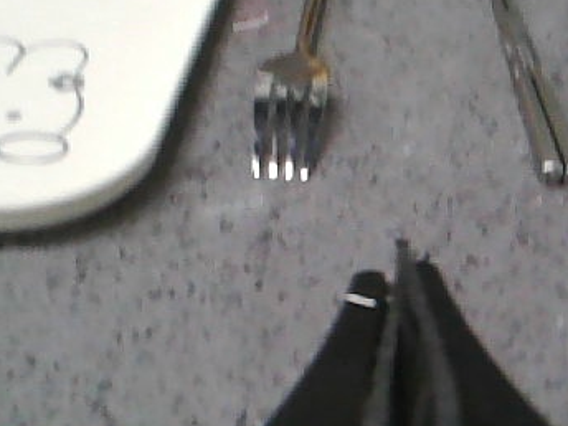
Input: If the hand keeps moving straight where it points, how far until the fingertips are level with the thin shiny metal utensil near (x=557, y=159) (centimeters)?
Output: 13.8 centimeters
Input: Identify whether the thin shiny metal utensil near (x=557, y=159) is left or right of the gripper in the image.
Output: right
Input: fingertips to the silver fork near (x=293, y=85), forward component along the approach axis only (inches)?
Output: 6.0 inches
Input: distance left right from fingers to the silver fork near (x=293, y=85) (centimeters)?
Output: 3.4 centimeters left
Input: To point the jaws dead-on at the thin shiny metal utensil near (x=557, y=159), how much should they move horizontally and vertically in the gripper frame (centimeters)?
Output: 5.1 centimeters right, then 3.5 centimeters down
